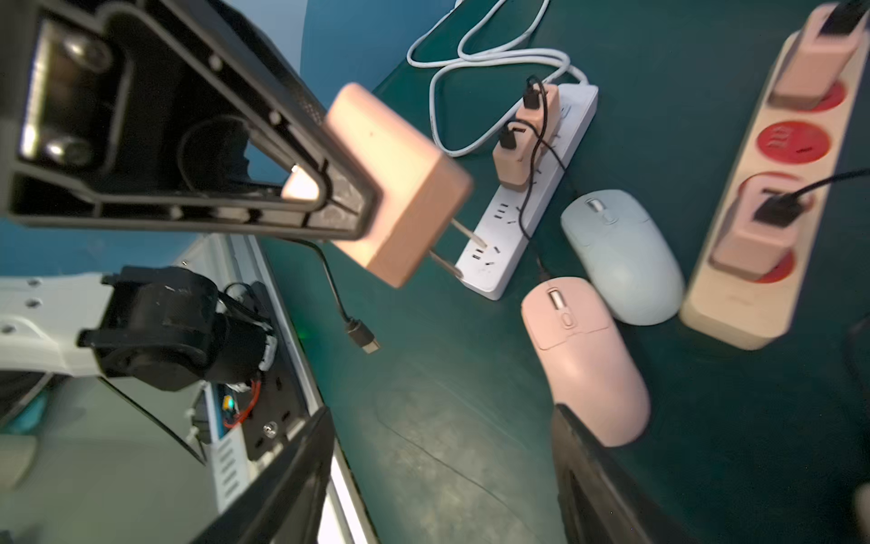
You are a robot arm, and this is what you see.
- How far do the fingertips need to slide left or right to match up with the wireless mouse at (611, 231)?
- Right 0.140 m
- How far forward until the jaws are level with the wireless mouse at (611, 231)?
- 0.165 m
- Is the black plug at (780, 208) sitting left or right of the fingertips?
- Right
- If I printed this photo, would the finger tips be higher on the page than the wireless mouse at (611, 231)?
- No
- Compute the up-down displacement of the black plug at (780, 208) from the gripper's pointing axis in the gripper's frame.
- Up 0.037 m
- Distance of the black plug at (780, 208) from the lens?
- 0.164 m
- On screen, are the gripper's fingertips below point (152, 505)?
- No
